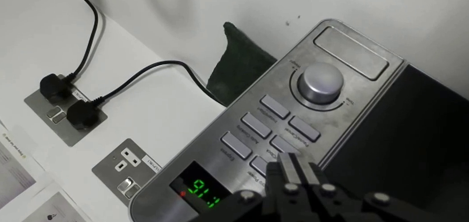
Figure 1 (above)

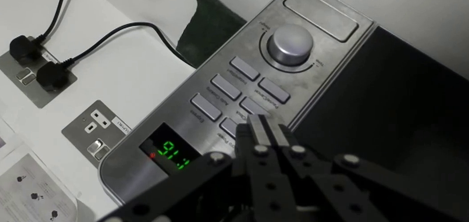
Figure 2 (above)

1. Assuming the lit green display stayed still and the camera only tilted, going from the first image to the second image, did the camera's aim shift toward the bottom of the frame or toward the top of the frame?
Toward the bottom of the frame.
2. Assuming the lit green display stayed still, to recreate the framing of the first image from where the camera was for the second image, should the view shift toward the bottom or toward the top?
Toward the top.
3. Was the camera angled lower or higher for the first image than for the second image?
Higher.
